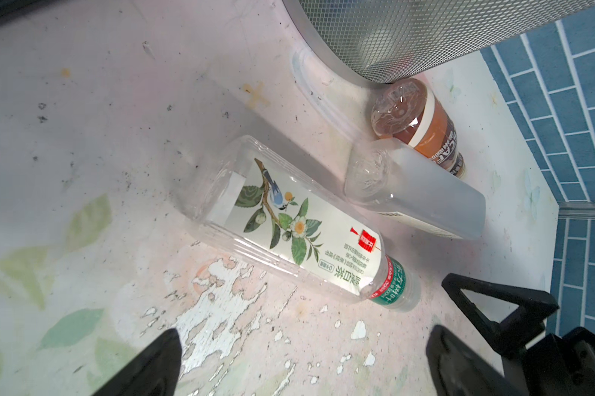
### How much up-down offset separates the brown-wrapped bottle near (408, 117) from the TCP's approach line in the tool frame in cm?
4.3 cm up

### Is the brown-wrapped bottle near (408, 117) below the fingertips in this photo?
no

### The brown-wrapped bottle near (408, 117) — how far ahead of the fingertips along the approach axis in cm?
16.4 cm

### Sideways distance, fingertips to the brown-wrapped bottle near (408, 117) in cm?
9.6 cm right

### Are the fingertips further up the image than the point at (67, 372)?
yes

